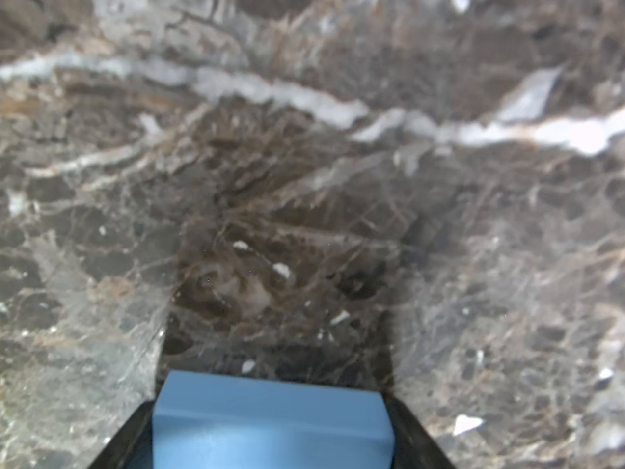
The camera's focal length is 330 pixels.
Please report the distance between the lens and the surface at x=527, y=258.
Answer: Roughly 9 centimeters from the viewpoint.
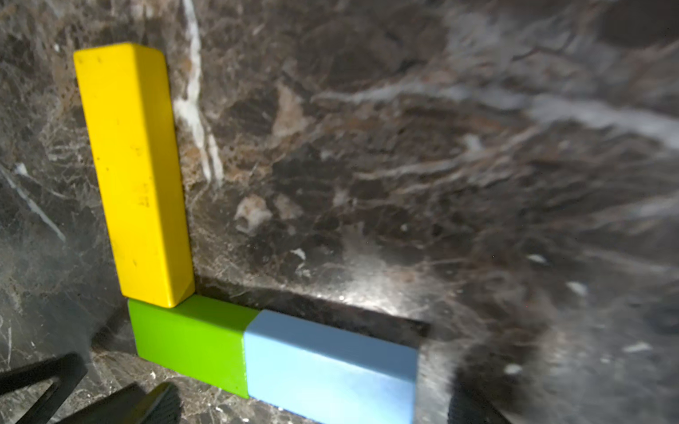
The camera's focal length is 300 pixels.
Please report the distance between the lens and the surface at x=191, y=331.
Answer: Roughly 11 centimeters from the viewpoint.
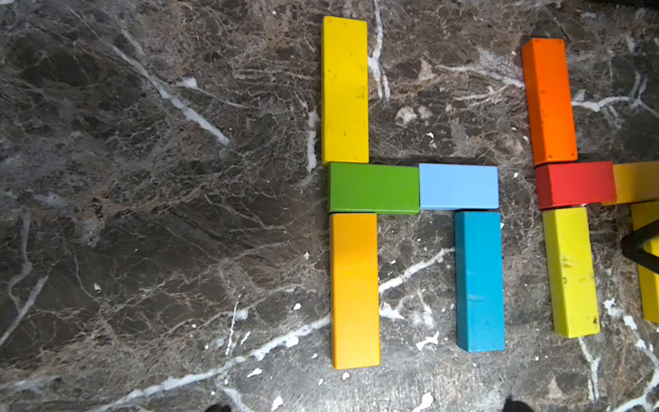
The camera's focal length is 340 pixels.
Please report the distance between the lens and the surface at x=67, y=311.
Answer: Roughly 21 centimeters from the viewpoint.
